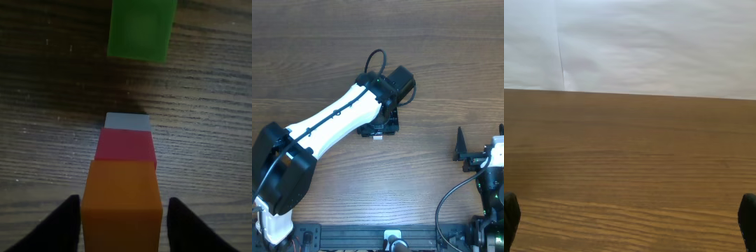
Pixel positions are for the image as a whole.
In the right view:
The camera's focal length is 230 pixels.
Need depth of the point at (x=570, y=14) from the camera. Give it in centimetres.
54.6
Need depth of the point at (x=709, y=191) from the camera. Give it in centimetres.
33.4
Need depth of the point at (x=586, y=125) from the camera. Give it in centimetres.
49.2
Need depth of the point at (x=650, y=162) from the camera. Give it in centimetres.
38.8
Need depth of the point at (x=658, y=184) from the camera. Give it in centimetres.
34.4
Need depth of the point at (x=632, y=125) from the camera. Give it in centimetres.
49.2
